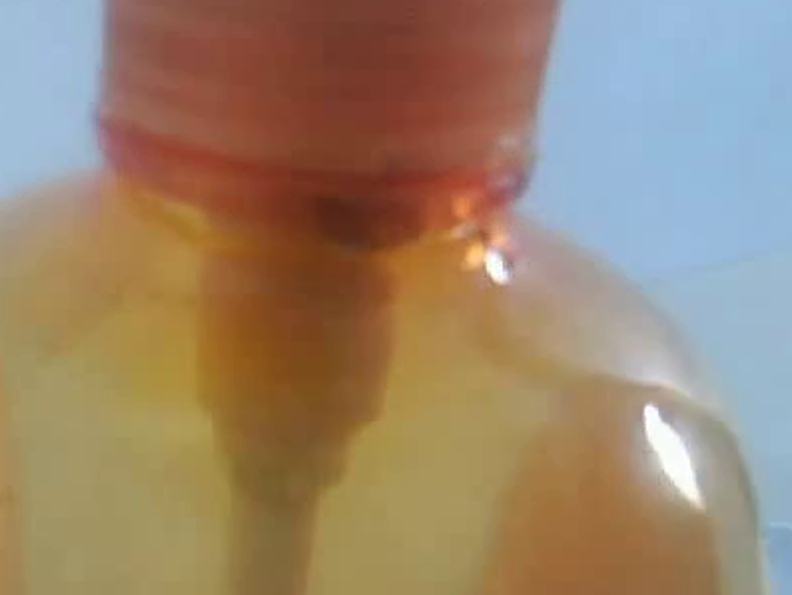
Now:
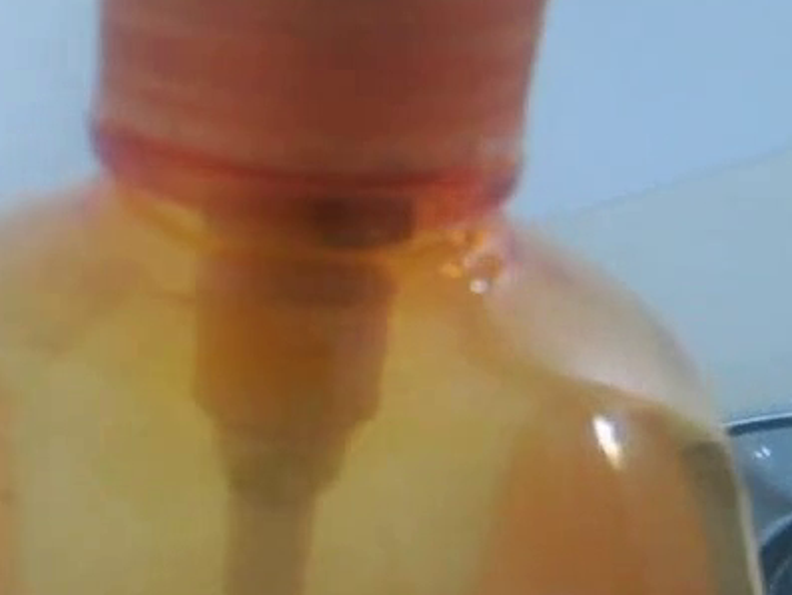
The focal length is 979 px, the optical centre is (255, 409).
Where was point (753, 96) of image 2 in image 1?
[626, 267]
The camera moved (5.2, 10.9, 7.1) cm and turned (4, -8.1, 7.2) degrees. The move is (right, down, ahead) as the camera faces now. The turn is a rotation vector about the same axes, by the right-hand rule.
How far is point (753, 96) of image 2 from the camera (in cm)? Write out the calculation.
Match in image 1: (626, 267)
Lens distortion: small
Without the rotation = (626, 267) rotated by (-4, 8.1, -7.2) degrees = (771, 272)
Shift in y = 272 − 96 = 176 px
Pixels from centre = 272 − 409 = -137 px
Depth = (focal length × move down − pixels from centre × move ahead) / shift = (979 × 10.9 − (-137) × 7.1) / 176 = (10671.1 − (-972.7)) / 176 = 11643.8 / 176 = 66.2 cm
